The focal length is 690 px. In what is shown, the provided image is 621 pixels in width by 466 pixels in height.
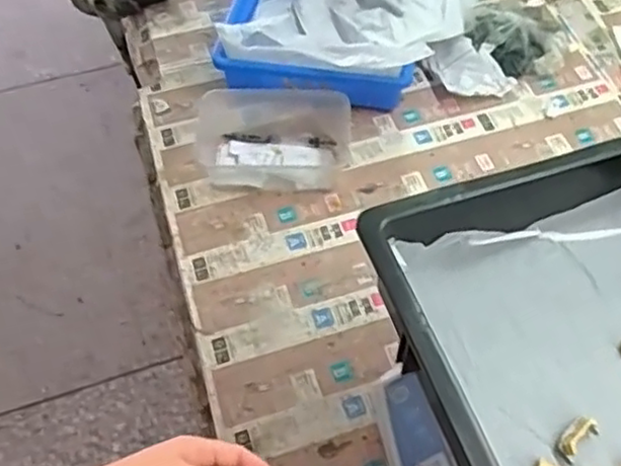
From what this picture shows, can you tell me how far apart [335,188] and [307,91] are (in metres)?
0.132

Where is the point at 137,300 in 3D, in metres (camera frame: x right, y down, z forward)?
(-0.417, 0.160, 1.714)

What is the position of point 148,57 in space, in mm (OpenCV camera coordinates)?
(-228, -248, 968)

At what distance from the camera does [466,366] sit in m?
0.558

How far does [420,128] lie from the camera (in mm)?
877

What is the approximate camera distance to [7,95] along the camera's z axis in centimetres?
212.3

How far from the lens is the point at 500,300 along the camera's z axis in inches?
23.23

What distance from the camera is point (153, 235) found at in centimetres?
180.7

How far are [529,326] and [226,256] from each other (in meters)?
0.340

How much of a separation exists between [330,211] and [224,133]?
18.0 cm

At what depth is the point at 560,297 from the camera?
59.7 cm

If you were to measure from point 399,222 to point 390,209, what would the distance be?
13mm

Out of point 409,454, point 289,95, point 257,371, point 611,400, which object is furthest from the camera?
point 289,95

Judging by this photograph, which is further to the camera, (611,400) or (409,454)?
(409,454)

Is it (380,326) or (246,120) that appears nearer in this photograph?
(380,326)

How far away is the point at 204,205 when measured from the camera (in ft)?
2.690

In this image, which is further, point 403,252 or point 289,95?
point 289,95

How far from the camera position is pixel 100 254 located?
1.784 metres

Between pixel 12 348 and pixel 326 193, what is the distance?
1.096 m

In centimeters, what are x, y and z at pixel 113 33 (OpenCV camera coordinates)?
(-29.6, -30.1, 103.7)

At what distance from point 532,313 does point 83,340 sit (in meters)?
1.263

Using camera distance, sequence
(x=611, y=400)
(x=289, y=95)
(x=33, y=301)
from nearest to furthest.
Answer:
(x=611, y=400), (x=289, y=95), (x=33, y=301)

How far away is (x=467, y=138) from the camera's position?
34.23 inches
